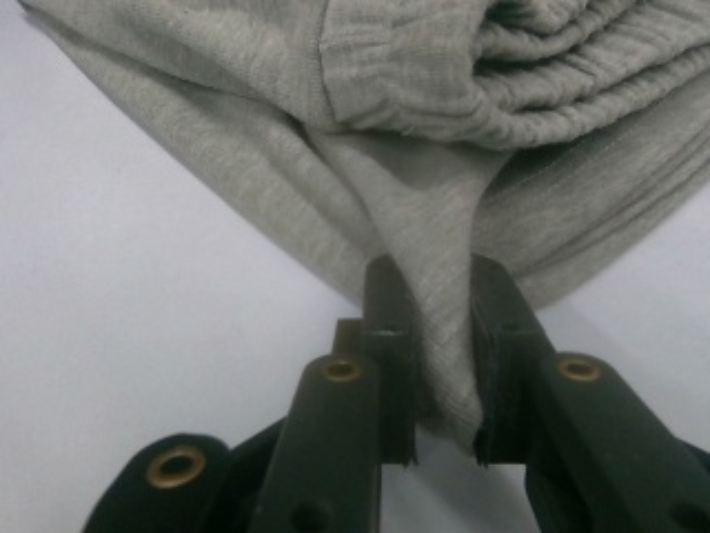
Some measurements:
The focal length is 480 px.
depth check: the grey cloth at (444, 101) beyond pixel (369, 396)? yes
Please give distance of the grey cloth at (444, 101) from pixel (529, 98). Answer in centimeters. 3.1
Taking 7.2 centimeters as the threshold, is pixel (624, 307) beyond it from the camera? yes
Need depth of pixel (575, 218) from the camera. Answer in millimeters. 105
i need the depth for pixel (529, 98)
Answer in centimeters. 11.2
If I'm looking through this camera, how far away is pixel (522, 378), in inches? 2.9
